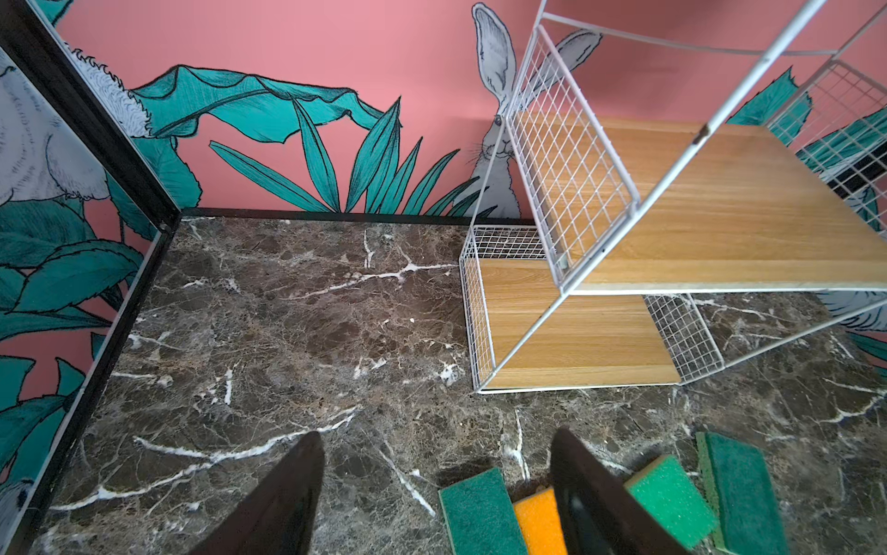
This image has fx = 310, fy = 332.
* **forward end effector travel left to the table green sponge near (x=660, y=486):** 15 cm
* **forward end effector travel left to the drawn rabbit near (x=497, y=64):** 40 cm
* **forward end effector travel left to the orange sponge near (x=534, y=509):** 12 cm
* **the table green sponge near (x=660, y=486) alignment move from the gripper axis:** right: 26 cm, then down: 28 cm
